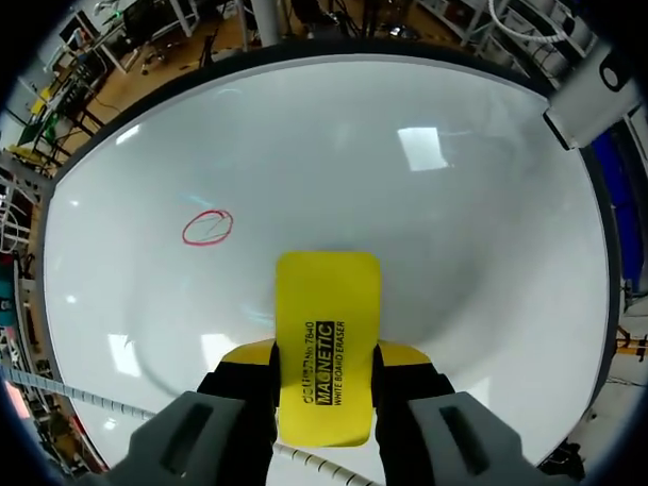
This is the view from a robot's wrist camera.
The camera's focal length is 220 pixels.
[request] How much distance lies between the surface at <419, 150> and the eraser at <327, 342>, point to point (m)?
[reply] Somewhere around 0.137 m.
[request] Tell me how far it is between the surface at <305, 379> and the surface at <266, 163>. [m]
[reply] I get 0.129 m.
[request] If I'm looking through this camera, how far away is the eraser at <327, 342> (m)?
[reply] Somewhere near 0.088 m.
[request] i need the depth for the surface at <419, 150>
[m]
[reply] I'd estimate 0.140 m.
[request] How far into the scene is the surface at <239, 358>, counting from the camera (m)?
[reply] Estimated at 0.077 m.
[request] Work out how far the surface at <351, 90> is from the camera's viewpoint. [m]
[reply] 0.150 m from the camera.
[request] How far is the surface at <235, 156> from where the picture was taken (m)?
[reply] Maybe 0.141 m.
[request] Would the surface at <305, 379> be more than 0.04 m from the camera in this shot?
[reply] yes
